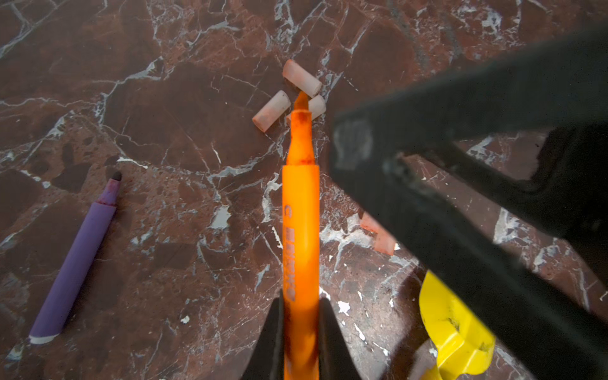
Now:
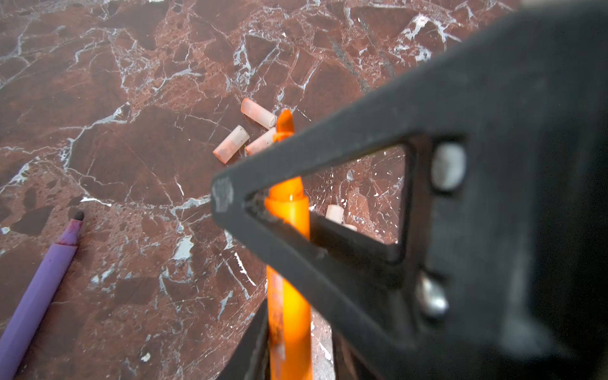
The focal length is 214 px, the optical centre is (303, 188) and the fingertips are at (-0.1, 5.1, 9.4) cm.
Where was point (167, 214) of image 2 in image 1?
[204, 181]
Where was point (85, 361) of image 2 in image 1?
[128, 316]
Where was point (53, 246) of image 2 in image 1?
[93, 205]
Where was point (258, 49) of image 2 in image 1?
[302, 2]
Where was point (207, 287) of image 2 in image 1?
[244, 259]
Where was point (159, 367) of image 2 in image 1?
[198, 330]
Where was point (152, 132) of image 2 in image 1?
[187, 92]
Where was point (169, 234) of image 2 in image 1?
[206, 202]
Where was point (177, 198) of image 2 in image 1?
[213, 165]
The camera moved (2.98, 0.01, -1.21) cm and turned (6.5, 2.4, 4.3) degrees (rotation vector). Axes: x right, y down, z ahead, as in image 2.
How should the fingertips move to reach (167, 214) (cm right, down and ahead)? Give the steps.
In image 1: (204, 181)
Lens distortion: small
Corrected for the turn = (204, 181) rotated by (-6.5, -2.4, -4.3) degrees = (193, 213)
Disparity in x = 193 - 167 = 26 px
Pixels from centre = 193 - 303 = -110 px
Depth = (focal length * move right - pixels from centre * move ahead) / disparity = (214 * 2.98 - (-110) * (-1.21)) / 26 = (637.72 - 133.1) / 26 = 504.62 / 26 = 19.4 cm
Right of the camera ~ -12.3 cm
Down from the camera ~ 2.1 cm
From the fingertips = (right, down, depth) - fingertips = (-12.3, 2.1, 19.4) - (-0.1, 5.1, 9.4) = (-12.2, -3.0, 10.0) cm
If I closed now, would that point be between the fingertips? no
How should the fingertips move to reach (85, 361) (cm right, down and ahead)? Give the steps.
In image 1: (128, 316)
Lens distortion: small
Corrected for the turn = (128, 316) rotated by (-6.5, -2.4, -4.3) degrees = (109, 373)
Disparity in x = 109 - 85 = 24 px
Pixels from centre = 109 - 303 = -194 px
Depth = (focal length * move right - pixels from centre * move ahead) / disparity = (214 * 2.98 - (-194) * (-1.21)) / 24 = (637.72 - 234.74) / 24 = 402.98 / 24 = 16.8 cm
Right of the camera ~ -17.2 cm
Down from the camera ~ 12.7 cm
From the fingertips = (right, down, depth) - fingertips = (-17.2, 12.7, 16.8) - (-0.1, 5.1, 9.4) = (-17.1, 7.6, 7.4) cm
If I closed now, would that point be between the fingertips? no
